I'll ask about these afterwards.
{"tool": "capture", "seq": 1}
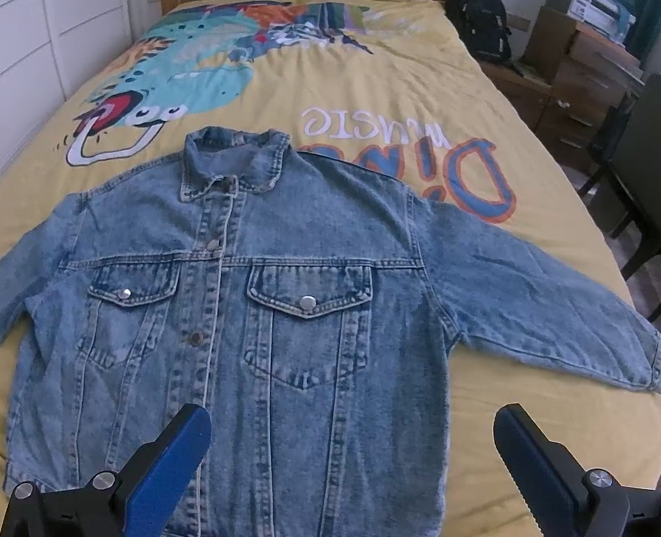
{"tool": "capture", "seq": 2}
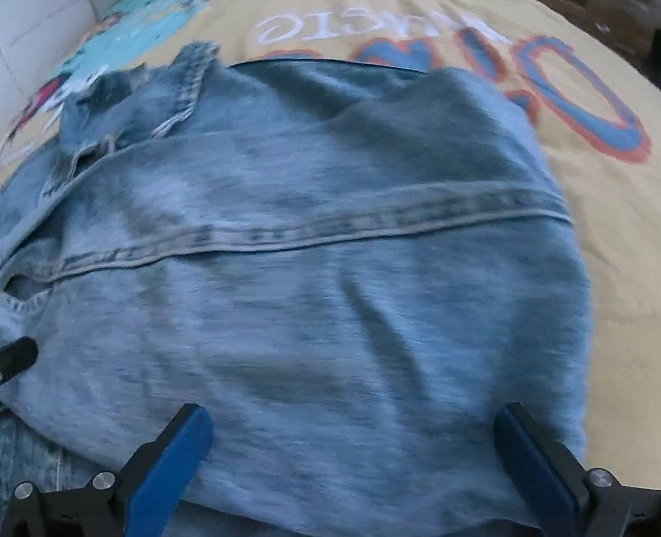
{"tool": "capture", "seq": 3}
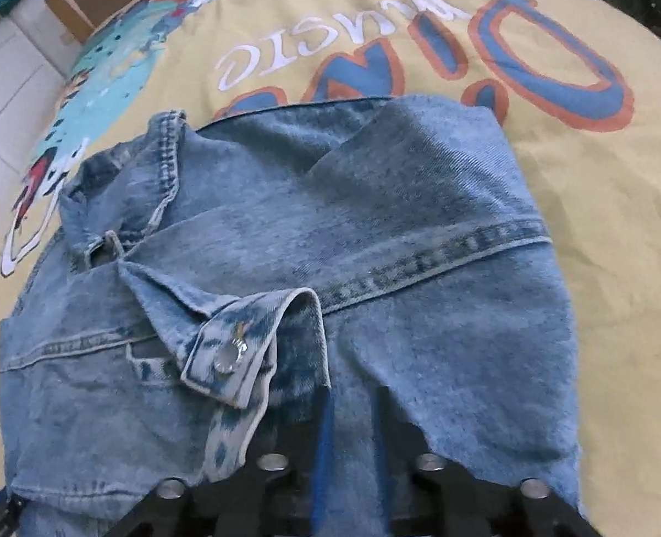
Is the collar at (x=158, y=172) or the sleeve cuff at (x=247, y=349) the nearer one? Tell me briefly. Should be the sleeve cuff.
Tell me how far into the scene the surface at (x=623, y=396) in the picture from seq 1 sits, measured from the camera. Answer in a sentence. I'd estimate 11.4 inches.
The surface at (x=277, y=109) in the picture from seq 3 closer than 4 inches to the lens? No.
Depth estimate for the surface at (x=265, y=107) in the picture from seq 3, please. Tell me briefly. 10.1 inches from the camera.
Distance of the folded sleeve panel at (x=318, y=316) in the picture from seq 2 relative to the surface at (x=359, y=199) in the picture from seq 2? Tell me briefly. Close to 2.2 inches.
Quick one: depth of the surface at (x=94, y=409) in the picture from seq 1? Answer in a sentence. The depth is 10.7 inches.
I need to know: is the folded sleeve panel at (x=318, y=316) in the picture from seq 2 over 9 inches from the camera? No.
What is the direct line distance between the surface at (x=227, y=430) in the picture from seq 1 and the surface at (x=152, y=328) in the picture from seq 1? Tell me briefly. About 5.6 inches, straight-line.
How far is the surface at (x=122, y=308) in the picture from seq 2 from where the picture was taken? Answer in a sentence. The surface at (x=122, y=308) in the picture from seq 2 sits about 5.3 inches away.
